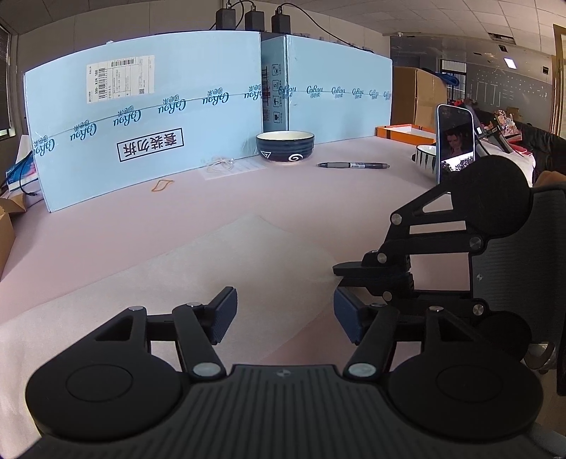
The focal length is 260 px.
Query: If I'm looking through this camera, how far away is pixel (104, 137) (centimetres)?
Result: Looks like 37.1 centimetres.
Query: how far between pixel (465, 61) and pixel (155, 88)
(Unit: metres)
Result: That's roughly 6.813 metres.
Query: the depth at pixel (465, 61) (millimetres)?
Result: 4082 millimetres or so.
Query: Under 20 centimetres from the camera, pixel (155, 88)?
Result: No.
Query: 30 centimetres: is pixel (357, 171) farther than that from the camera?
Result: Yes.
